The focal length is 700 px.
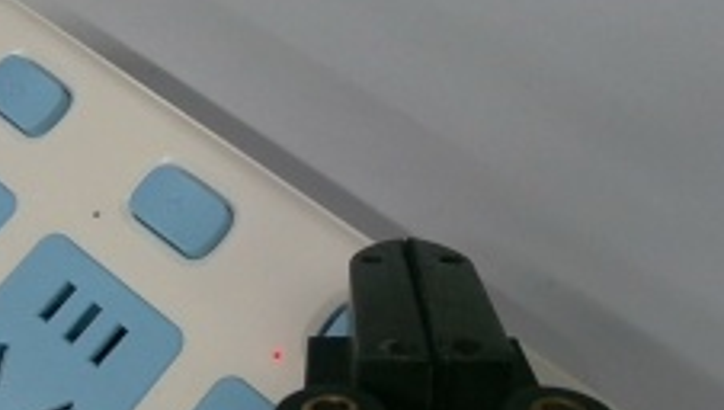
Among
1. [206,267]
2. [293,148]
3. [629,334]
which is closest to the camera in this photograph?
[206,267]

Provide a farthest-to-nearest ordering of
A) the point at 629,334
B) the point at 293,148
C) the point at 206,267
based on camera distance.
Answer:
the point at 293,148
the point at 629,334
the point at 206,267

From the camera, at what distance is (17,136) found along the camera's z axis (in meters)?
0.13

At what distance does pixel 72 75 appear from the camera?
0.13 meters

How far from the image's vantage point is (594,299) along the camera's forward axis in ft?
0.46

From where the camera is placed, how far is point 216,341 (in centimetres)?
11.0

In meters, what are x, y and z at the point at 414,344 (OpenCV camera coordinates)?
(0.006, 0.015, 0.077)

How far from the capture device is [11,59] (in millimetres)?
134

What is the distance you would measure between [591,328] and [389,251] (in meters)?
0.06

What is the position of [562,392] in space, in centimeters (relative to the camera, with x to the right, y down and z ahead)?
(2.1, 2.0, 7.3)

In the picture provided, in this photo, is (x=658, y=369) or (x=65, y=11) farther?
(x=65, y=11)

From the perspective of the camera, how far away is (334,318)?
0.357 feet

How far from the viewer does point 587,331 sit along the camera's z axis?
13.7 cm

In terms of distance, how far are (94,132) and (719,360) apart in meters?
0.12

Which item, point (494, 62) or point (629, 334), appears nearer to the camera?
point (629, 334)

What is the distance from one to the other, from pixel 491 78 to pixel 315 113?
0.04 m

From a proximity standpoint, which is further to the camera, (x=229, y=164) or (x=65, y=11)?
(x=65, y=11)

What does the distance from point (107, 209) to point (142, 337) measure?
0.03 metres

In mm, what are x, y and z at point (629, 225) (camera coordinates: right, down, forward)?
(54, 4, 144)

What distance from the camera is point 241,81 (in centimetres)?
16.3

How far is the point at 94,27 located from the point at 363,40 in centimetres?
6.7

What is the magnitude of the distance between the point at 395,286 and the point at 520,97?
0.08 meters

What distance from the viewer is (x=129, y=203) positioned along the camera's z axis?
0.12 m
